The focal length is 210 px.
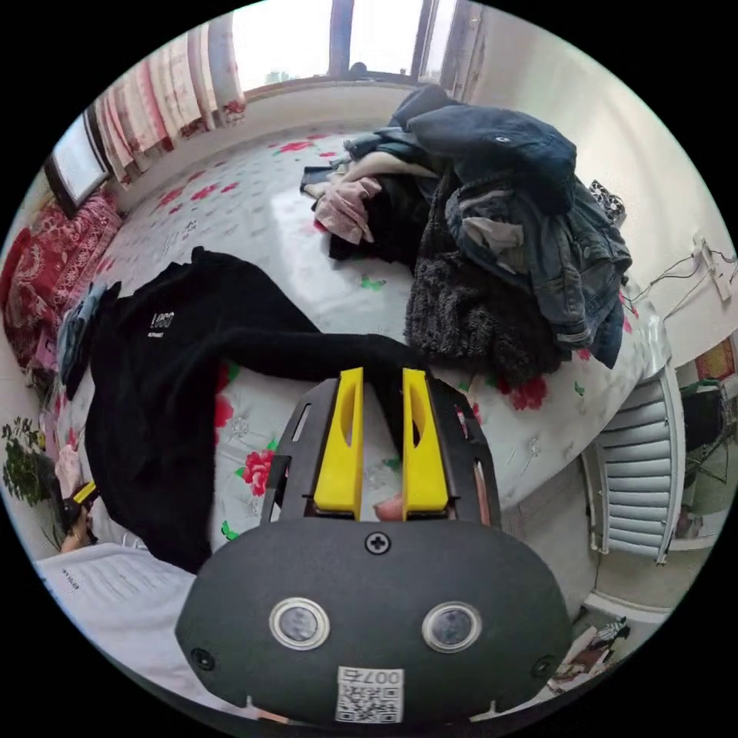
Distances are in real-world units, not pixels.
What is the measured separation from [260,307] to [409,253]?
342mm

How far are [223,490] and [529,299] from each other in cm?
63.5

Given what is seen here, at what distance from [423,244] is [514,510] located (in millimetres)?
555

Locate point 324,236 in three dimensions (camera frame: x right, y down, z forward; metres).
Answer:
(-0.120, -0.366, 0.484)

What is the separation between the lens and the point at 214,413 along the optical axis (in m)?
0.341

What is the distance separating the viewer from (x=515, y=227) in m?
0.234

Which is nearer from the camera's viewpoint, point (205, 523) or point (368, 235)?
point (205, 523)

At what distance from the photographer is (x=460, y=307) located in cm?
34.2

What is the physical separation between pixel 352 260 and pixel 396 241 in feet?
0.363

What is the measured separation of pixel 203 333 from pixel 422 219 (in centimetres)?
52.1

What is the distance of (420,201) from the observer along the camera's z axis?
0.366m

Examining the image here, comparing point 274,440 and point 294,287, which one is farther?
point 294,287

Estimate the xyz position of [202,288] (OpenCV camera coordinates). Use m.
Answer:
(-0.408, -0.215, 0.401)

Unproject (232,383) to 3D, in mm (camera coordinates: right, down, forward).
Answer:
(-262, 13, 359)

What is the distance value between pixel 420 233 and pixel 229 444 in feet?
1.828

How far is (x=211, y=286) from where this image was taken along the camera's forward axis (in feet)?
1.332

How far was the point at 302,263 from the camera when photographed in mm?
454

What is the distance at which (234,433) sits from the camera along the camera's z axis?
33.4 centimetres

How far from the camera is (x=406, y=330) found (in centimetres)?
37.8

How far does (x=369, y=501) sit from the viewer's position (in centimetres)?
31.2
